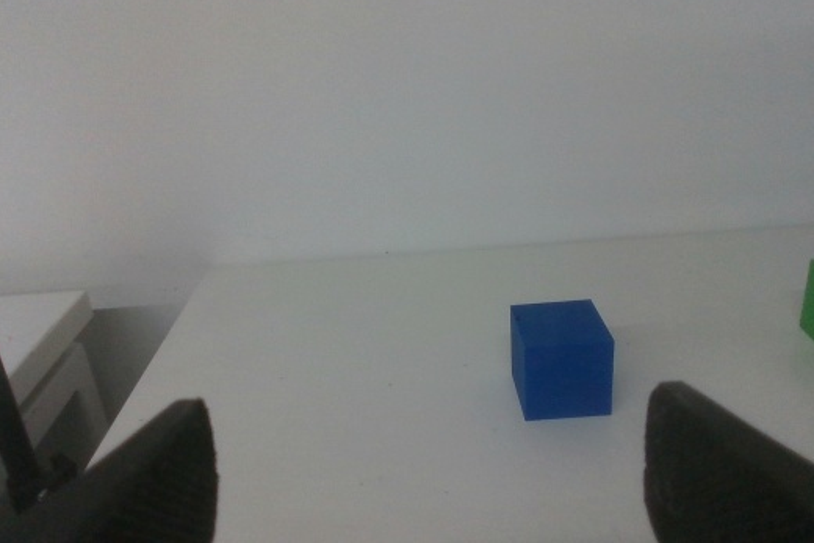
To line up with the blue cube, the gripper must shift right.
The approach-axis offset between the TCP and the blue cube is 26.4 centimeters.
